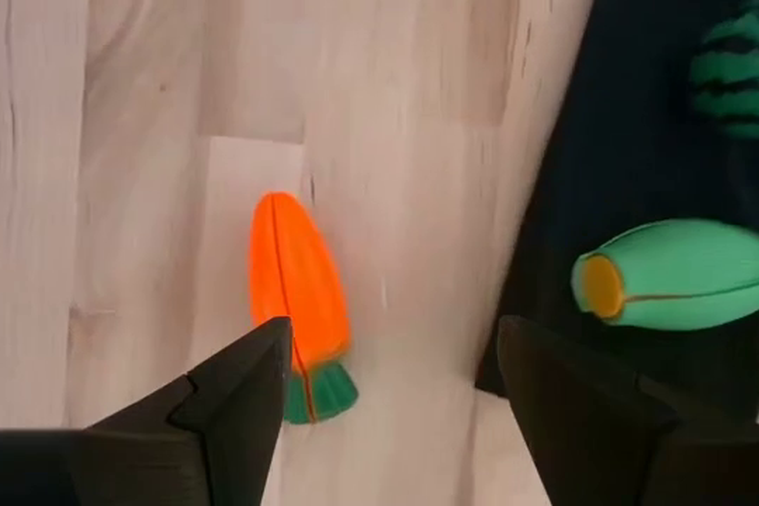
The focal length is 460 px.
To line up with the orange carrot near (295, 298), the gripper must shift left.
The camera sees the orange carrot near (295, 298) at a depth of 7.0 inches.
